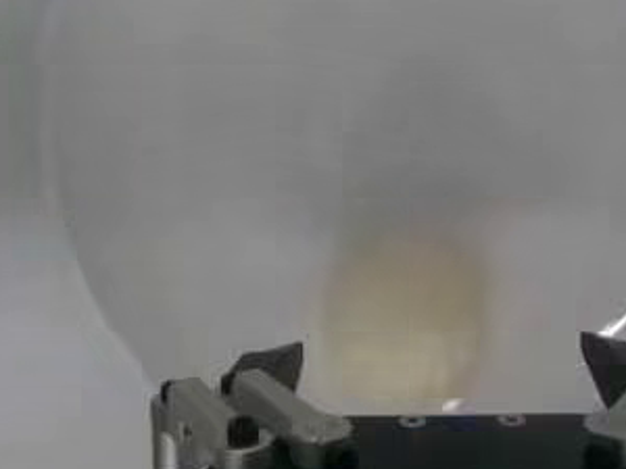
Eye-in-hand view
Compute the depth of point (55, 136) in camera coordinates. Answer in cm.
=> The depth is 30.3 cm.
What's the 3D distance point (97, 48) to point (218, 253)? Answer in cm.
=> That's roughly 10.0 cm.
How far away from the viewer does point (320, 121) sit? Answer in cm.
=> 31.1 cm, roughly.
Find out if point (140, 313) is farther than 80 cm from the camera
Reply YES or NO.
=> NO.
Work out how far point (215, 161) is from the camera's viewpoint. Answer in cm.
=> Roughly 30.9 cm.
Estimate the camera's range to point (218, 253). Answer in cm.
=> It's roughly 31.6 cm from the lens.
